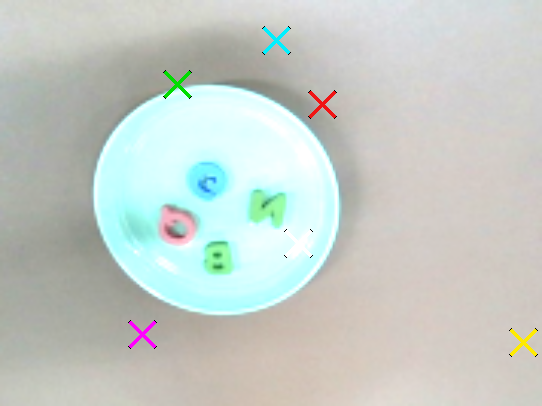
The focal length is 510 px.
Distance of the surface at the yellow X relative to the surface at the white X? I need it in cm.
25.6cm
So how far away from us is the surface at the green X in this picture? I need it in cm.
41.5cm
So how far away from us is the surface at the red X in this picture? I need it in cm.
41.4cm
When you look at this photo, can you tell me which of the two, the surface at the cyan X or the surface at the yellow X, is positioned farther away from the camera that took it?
The surface at the yellow X
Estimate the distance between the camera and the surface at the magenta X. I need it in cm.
49.6cm
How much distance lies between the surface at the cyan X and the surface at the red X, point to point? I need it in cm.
6.0cm
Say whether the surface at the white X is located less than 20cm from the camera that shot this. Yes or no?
No
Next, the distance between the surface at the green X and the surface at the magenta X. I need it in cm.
24.0cm
